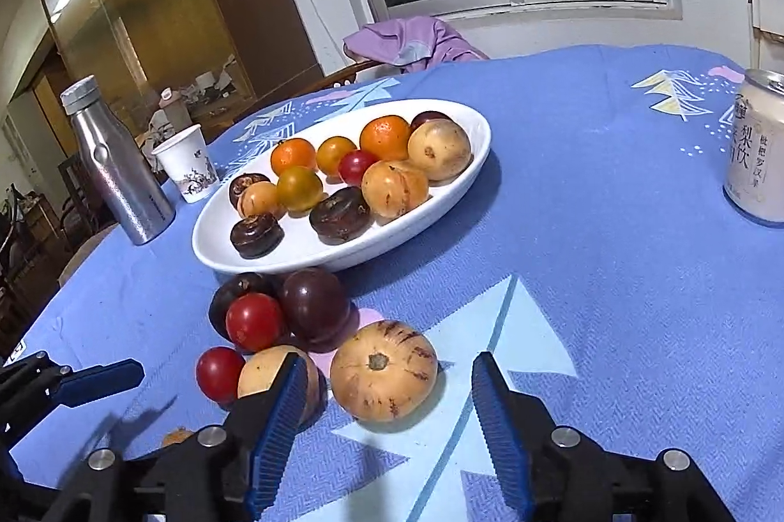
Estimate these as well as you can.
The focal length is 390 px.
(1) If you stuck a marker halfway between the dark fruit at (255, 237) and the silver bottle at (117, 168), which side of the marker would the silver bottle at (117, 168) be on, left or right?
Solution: left
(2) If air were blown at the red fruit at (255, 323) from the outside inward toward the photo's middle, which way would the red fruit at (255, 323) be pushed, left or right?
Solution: right
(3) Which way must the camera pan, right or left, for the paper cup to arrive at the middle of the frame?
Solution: left
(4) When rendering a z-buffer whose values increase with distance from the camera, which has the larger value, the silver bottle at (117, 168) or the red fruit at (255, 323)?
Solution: the silver bottle
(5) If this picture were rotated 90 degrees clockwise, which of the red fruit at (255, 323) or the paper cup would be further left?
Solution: the red fruit
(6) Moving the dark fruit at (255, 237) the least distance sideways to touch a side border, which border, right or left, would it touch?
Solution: left
